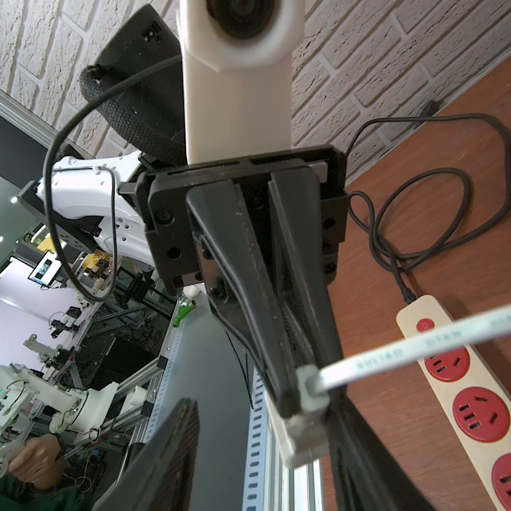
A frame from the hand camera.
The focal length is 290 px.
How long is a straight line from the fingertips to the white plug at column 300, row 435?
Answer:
1.2 centimeters
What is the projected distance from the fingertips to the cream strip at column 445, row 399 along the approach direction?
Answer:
10.3 centimeters
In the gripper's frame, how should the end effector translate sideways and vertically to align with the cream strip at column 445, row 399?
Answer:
15.1 centimeters right, 12.4 centimeters down
